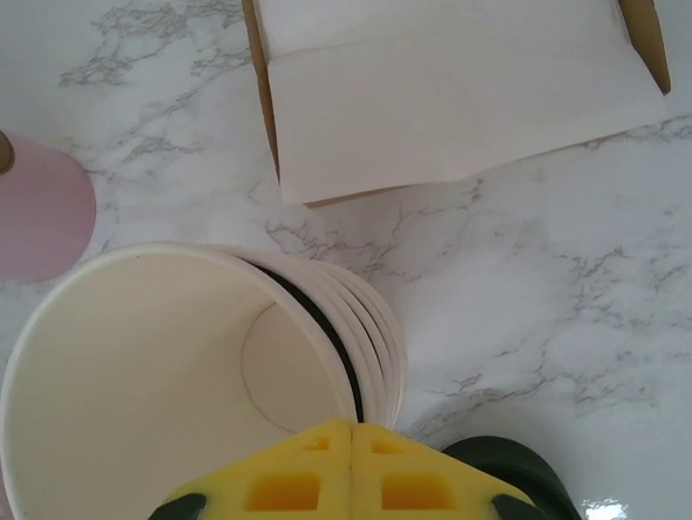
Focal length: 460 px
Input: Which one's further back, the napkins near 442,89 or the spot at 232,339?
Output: The napkins near 442,89.
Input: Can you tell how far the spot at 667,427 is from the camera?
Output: Approximately 26.2 centimetres.
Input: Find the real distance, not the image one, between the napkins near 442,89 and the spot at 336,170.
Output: Approximately 7.6 centimetres.
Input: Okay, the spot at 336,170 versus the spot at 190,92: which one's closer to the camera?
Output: The spot at 336,170.
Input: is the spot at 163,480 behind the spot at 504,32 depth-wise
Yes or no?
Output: No.
